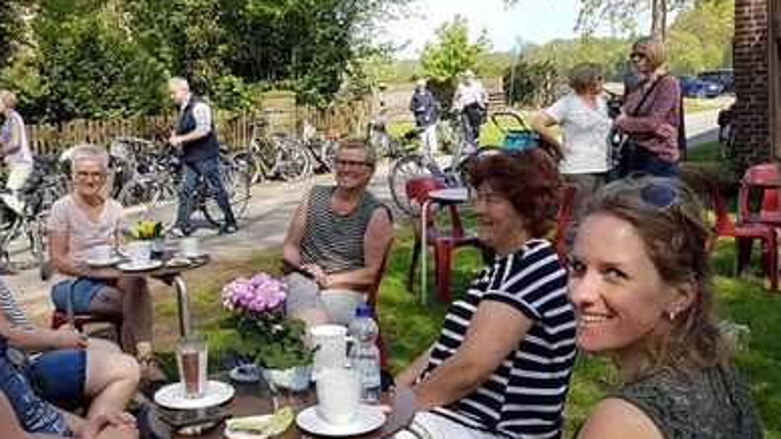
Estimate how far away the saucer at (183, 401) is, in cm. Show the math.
Endpoints: (153, 398), (234, 392)
Actual size ≈ 22.5 cm
Apparent size = √((234 − 153)² + (398 − 392)²) = 81 px
Focal length ≈ 840 px
Distance from the camera = focal length × actual size / apparent size = 840 × 22.5 / 81 = 233.3 cm
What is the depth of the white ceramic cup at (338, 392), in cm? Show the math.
Endpoints: (338, 368), (338, 424)
Actual size ≈ 13.8 cm
Apparent size = 424 − 368 = 56 px
Distance from the camera = focal length × actual size / apparent size = 840 × 13.8 / 56 = 207.0 cm
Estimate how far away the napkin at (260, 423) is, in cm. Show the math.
Endpoints: (226, 428), (294, 414)
Actual size ≈ 17.4 cm
Apparent size = √((294 − 226)² + (428 − 414)²) = 69 px
Distance from the camera = focal length × actual size / apparent size = 840 × 17.4 / 69 = 211.8 cm
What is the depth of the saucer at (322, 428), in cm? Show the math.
Endpoints: (295, 423), (385, 419)
Actual size ≈ 22.4 cm
Apparent size = √((385 − 295)² + (423 − 419)²) = 90 px
Distance from the camera = focal length × actual size / apparent size = 840 × 22.4 / 90 = 209.1 cm
